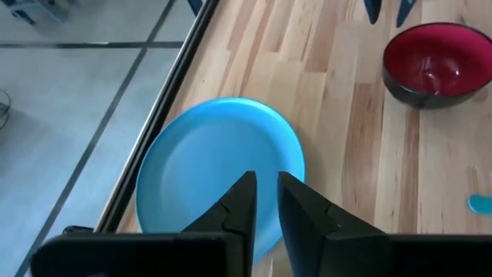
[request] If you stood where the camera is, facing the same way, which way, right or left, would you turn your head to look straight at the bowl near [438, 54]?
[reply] right
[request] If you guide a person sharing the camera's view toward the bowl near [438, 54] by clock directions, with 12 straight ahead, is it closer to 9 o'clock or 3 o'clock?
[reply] 3 o'clock
